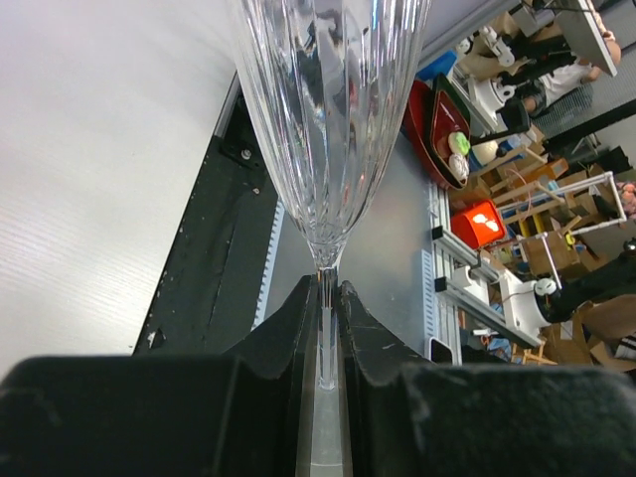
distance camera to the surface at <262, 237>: 19.8 in
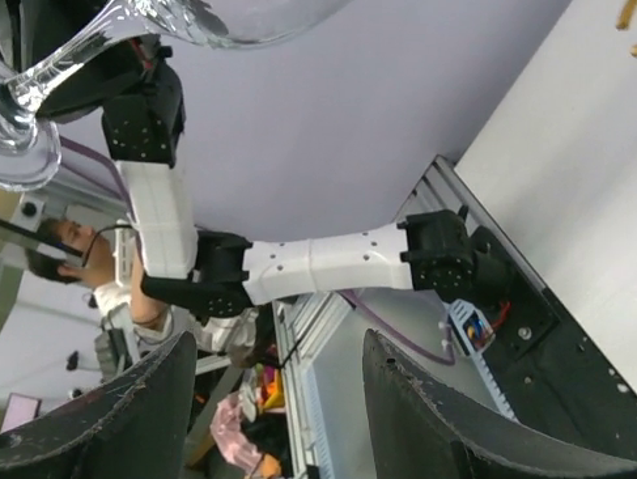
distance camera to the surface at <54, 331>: 134.7 in
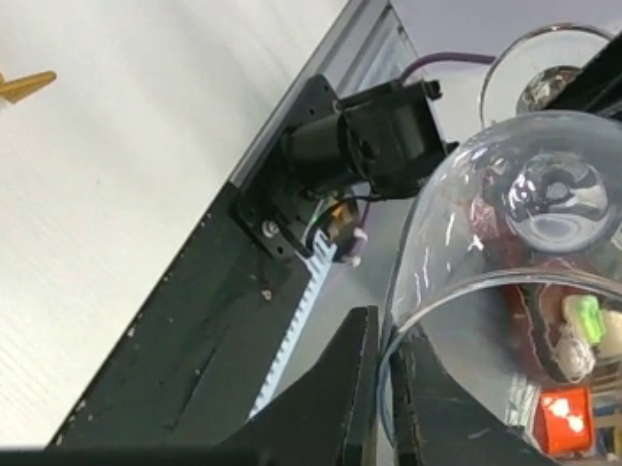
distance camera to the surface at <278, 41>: 24.7 in
